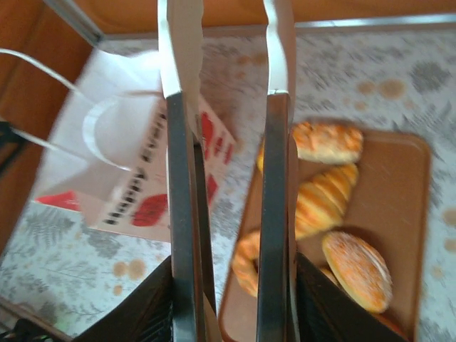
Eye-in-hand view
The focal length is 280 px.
From the camera's view, the rough seeded roll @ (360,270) is located, with respect to the hand, on the right.
the on-screen vertical direction for getting the croissant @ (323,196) to the rough seeded roll is down
The sideways direction that takes the gripper away from the croissant is left.
